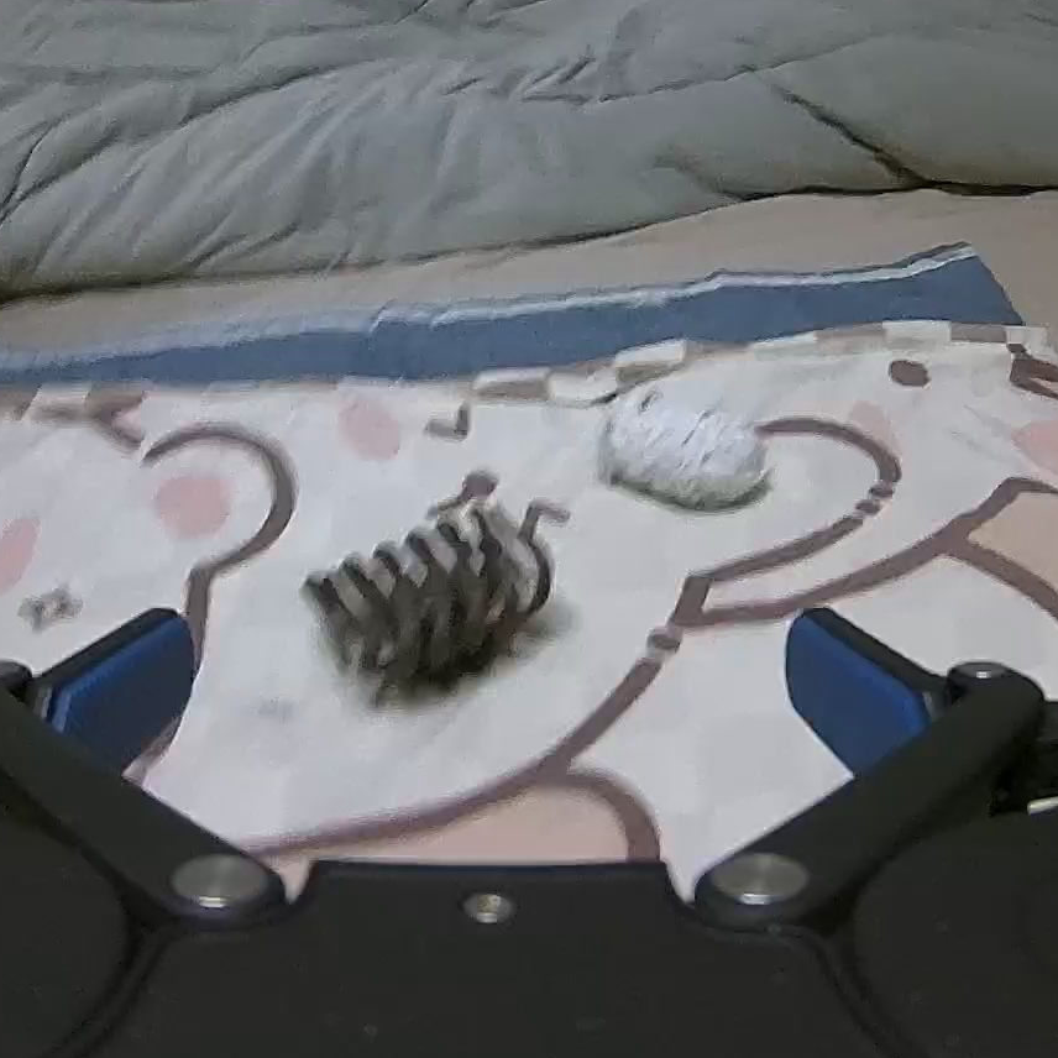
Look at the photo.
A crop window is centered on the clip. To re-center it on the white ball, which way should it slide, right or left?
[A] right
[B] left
[A]
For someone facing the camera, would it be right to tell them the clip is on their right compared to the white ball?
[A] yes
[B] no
[A]
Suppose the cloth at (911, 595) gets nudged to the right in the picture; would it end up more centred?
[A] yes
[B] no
[B]
